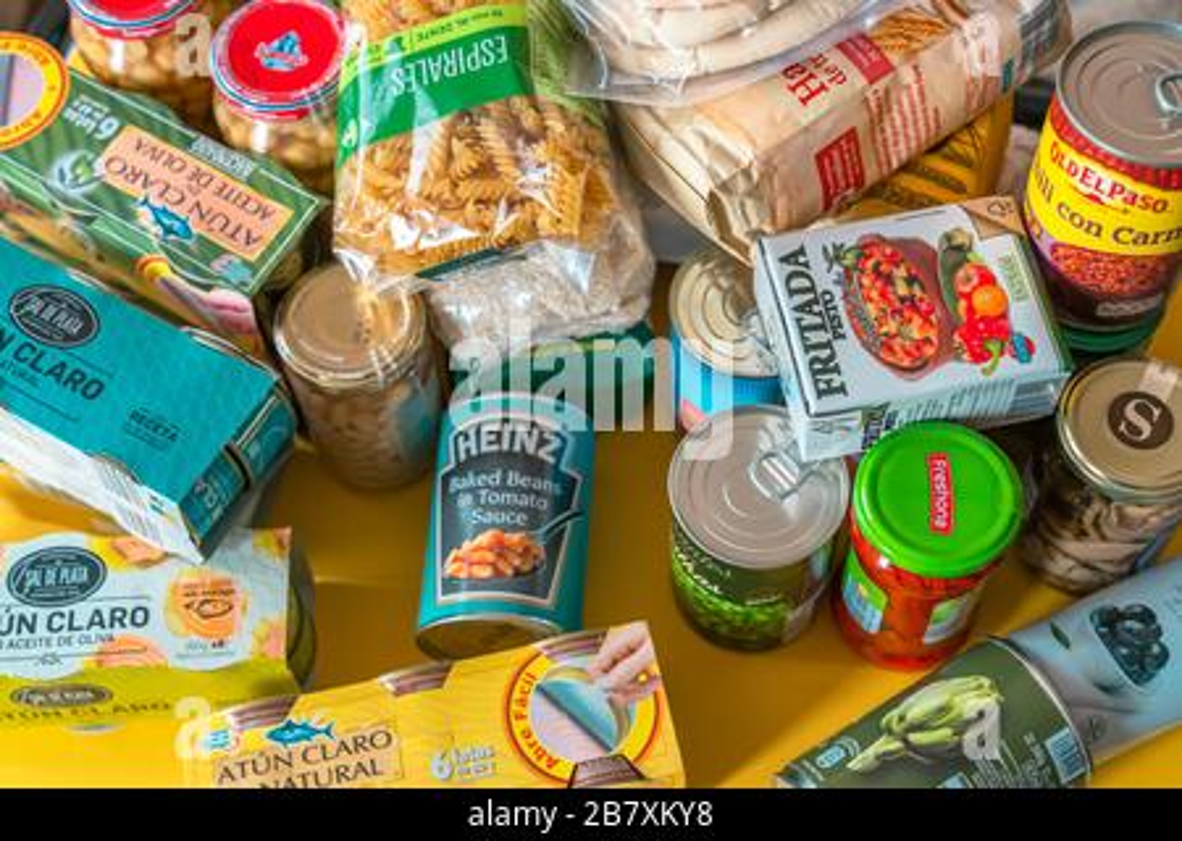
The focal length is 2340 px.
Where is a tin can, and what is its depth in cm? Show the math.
Pixel: (957, 734)
Edge pixels: (781, 771), (1070, 713)
Apparent span = sqrt((1070 - 781)**2 + (771 - 713)**2) = 295 px
Real span ~ 11.9 cm
Distance from the camera = focal length * real span / apparent span = 2340 * 11.9 / 295 = 94.4 cm
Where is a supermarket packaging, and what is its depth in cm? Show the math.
Pixel: (455, 729)
Edge pixels: (182, 750), (665, 708)
Apparent span = sqrt((665 - 182)**2 + (750 - 708)**2) = 485 px
Real span ~ 19.9 cm
Distance from the camera = focal length * real span / apparent span = 2340 * 19.9 / 485 = 96.0 cm
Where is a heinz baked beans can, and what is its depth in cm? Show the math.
Pixel: (508, 526)
Edge pixels: (481, 653), (531, 395)
Apparent span = sqrt((531 - 481)**2 + (653 - 395)**2) = 263 px
Real span ~ 11.2 cm
Distance from the camera = focal length * real span / apparent span = 2340 * 11.2 / 263 = 99.7 cm
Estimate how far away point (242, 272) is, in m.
0.994
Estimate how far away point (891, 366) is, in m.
0.940
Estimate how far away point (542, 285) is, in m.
1.002
